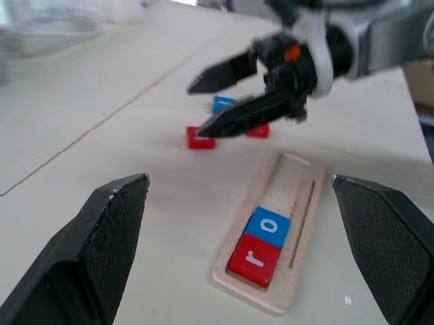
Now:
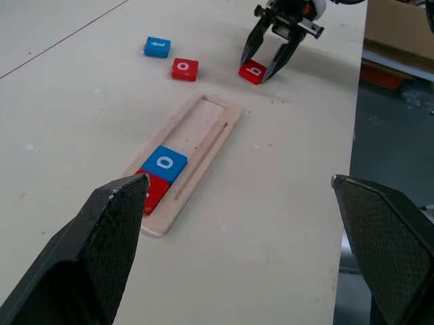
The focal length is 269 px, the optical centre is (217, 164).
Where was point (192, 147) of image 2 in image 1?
[287, 206]
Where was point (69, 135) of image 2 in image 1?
[159, 197]
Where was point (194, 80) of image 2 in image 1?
[266, 137]
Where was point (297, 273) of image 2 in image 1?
out of view
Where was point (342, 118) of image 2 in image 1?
[421, 171]
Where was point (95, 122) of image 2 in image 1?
[182, 182]
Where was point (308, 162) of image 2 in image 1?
hidden
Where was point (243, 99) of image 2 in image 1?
[319, 155]
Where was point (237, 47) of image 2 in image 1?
hidden
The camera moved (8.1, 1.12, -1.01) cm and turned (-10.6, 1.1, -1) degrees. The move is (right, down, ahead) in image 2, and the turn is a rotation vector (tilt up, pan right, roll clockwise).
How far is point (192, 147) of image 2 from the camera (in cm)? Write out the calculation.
In image 1: (287, 206)
Lens distortion: small
Without the rotation = (287, 206) rotated by (10.6, -1.1, 1) degrees = (280, 157)
Disparity in x = 280 - 192 = 88 px
Pixels from centre = 280 - 217 = 63 px
Depth = (focal length * move right - pixels from centre * move ahead) / disparity = (269 * 8.1 - 63 * (-1.01)) / 88 = (2178.9 - (-63.63)) / 88 = 2242.53 / 88 = 25.5 cm
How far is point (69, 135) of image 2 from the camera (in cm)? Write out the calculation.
In image 1: (159, 197)
Lens distortion: small
Without the rotation = (159, 197) rotated by (10.6, -1.1, 1) degrees = (154, 146)
Disparity in x = 154 - 69 = 85 px
Pixels from centre = 154 - 217 = -63 px
Depth = (focal length * move right - pixels from centre * move ahead) / disparity = (269 * 8.1 - (-63) * (-1.01)) / 85 = (2178.9 - 63.63) / 85 = 2115.27 / 85 = 24.9 cm
